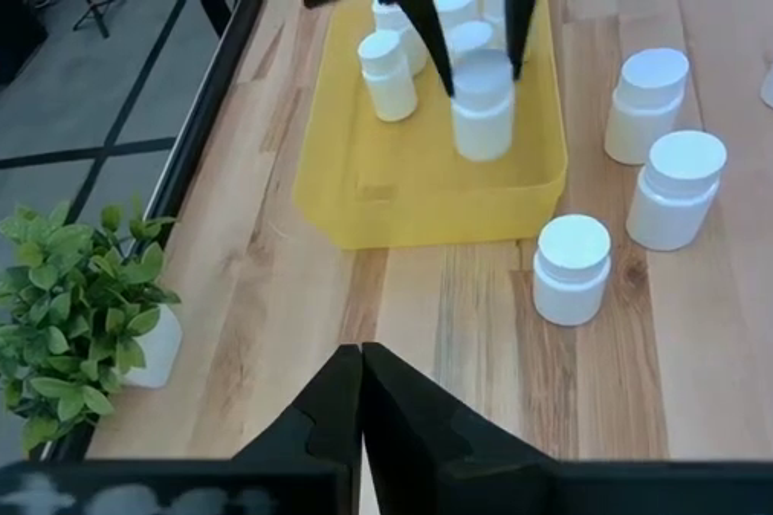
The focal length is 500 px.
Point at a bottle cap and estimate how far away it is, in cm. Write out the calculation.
Location: (657, 68)
Endpoints: (652, 49), (652, 107)
Span in pixels = 107 − 49 = 58 px
Real span ≈ 3.8 cm
Distance = focal length × real span / span in pixels = 500 × 3.8 / 58 = 32.8 cm
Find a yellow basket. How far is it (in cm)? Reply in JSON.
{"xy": [423, 205], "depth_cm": 33.9}
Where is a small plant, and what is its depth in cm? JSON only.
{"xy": [80, 297], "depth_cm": 31.9}
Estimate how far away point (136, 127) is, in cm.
202.8
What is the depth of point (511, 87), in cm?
32.1
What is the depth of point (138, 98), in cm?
213.4
